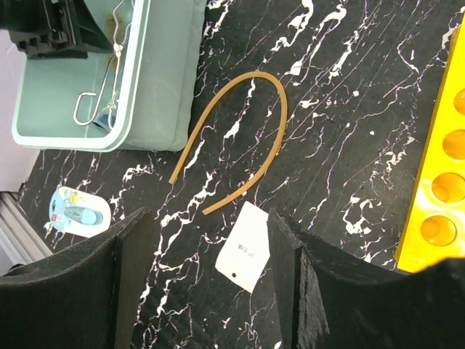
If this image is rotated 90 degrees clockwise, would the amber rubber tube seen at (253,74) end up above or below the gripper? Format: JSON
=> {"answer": "below"}
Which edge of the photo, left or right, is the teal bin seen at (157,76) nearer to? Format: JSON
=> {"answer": "left"}
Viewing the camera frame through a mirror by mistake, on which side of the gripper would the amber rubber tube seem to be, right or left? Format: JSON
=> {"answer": "left"}
